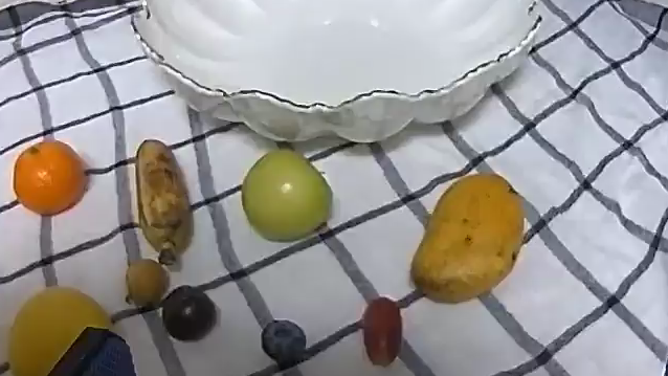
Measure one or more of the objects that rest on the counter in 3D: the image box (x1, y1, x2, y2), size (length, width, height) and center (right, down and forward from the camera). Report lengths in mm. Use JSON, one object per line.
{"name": "dark purple fruit", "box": [161, 286, 218, 341], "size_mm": [24, 22, 21], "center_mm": [-72, 66, 315]}
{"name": "yellow mango", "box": [411, 174, 525, 303], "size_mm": [66, 47, 35], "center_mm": [71, 31, 326]}
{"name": "green apple", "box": [241, 148, 332, 242], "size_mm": [45, 33, 44], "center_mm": [-25, 10, 350]}

